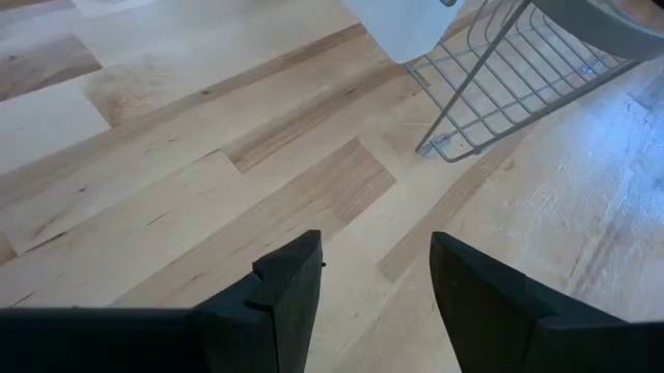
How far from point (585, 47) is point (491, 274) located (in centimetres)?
43.3

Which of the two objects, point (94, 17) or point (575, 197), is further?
point (575, 197)

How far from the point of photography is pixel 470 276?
0.077 meters

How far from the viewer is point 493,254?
0.745ft

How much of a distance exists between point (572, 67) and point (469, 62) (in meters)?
0.121

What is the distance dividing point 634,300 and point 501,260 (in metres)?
0.108

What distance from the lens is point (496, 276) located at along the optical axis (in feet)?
0.238

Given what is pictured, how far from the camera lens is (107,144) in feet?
0.635

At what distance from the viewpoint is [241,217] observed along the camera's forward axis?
195 millimetres

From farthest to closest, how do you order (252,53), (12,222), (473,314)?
(252,53) > (12,222) > (473,314)

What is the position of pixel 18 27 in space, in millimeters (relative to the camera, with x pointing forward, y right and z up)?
(212, -201, 103)

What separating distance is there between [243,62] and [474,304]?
22.9 cm

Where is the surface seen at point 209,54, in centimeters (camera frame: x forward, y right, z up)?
(24.1, -9.1, 9.8)

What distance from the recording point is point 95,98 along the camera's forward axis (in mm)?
204

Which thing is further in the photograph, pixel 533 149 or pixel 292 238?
pixel 533 149

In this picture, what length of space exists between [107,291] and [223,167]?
88 mm

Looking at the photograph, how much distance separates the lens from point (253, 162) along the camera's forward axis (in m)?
0.212

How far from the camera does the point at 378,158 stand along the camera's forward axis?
0.780 ft

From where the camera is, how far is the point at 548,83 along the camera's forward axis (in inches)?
12.58

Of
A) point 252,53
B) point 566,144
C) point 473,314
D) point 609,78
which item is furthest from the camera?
point 609,78

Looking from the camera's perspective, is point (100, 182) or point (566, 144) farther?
point (566, 144)

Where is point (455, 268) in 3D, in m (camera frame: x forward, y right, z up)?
(0.084, 0.030, -0.020)

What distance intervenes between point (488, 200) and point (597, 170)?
12.9 cm
